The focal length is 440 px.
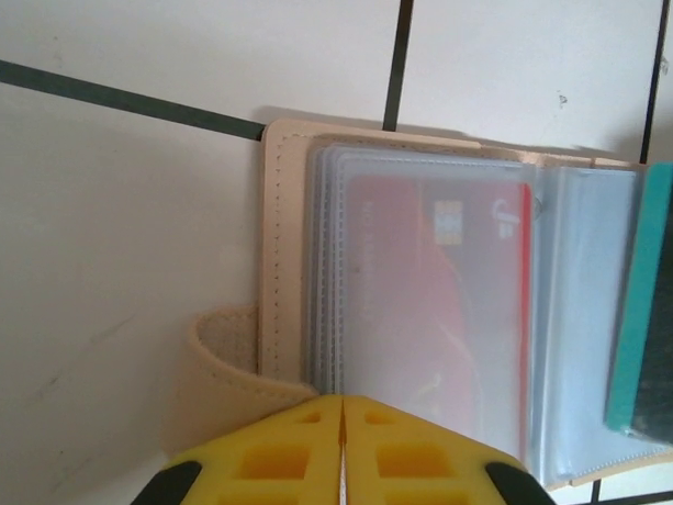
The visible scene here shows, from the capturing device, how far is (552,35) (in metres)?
0.130

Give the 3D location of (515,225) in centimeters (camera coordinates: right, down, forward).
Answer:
(4.8, -0.7, 11.7)

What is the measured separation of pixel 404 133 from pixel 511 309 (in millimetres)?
55

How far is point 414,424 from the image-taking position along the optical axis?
7.6 centimetres

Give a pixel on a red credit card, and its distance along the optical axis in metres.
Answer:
(438, 277), 0.110 metres

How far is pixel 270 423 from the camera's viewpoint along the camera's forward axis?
0.077 meters

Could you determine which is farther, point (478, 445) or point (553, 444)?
point (553, 444)

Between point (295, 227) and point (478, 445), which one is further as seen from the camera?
point (295, 227)

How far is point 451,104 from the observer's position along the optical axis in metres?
0.117

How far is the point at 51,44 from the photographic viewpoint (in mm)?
82

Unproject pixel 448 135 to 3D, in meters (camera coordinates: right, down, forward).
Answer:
(0.030, -0.032, 0.118)

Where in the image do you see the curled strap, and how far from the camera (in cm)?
(224,354), 9.5 cm

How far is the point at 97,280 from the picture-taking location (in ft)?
0.284

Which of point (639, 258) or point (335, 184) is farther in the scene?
point (639, 258)

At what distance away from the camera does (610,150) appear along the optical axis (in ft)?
0.467

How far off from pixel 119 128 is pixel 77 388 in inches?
2.07

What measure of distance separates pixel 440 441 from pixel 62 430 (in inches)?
2.89

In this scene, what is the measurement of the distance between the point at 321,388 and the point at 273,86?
6.9 cm

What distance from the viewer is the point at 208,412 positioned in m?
0.084
